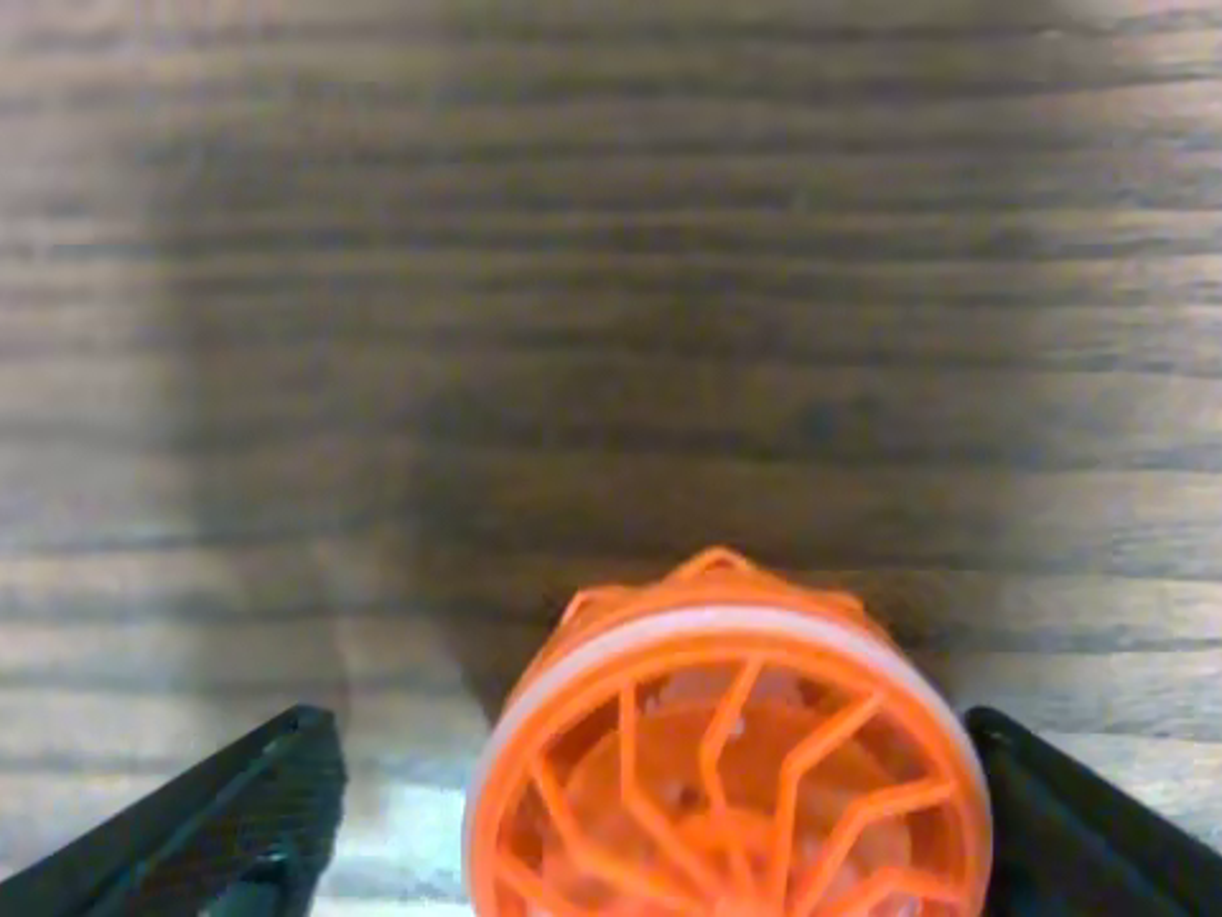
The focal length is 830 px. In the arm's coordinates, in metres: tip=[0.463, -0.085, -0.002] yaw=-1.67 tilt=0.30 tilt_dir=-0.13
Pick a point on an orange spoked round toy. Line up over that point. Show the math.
Orange spoked round toy: at (731, 780)
Where the gripper would land: (620, 752)
Offset right in the image: about 0.010 m
Offset up in the image: about 0.006 m (measured in the arm's xy plane; from this camera angle, the point appears below the landing spot)
Image right, in the arm's axes = (cos(yaw), sin(yaw)) = (cos(-1.67), sin(-1.67)) = (-0.099, -0.995)
Image up, in the arm's axes = (-sin(yaw), cos(yaw)) = (0.995, -0.099)
Move = offset right * image right + offset up * image up = 0.010 * (-0.099, -0.995) + 0.006 * (0.995, -0.099) = (0.005, -0.011) m
New position = tip + move = (0.463, -0.085) + (0.005, -0.011) = (0.468, -0.096) m
Distance to move = sqrt(0.005^2 + (-0.011)^2) = 0.012 m
Lined up already (within 0.02 m)? 0.012 < 0.02, so yes
